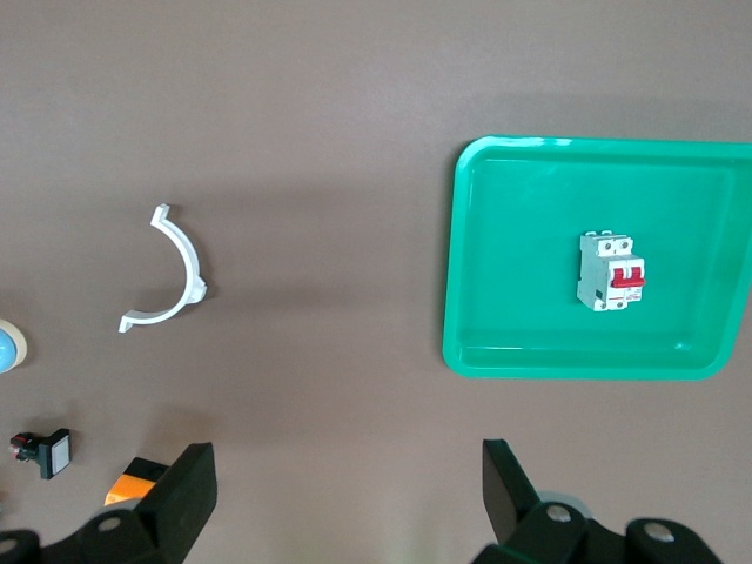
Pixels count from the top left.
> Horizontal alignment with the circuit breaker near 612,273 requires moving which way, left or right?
I'm going with right.
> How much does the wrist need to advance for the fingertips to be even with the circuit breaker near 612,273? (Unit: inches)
About 11.2 inches along the axis.
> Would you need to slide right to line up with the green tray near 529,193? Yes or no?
yes
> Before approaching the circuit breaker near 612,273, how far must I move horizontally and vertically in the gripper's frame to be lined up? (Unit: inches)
Move 9.6 inches to the right and 1.5 inches up.
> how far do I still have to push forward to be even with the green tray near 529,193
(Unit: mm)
Close to 338 millimeters.
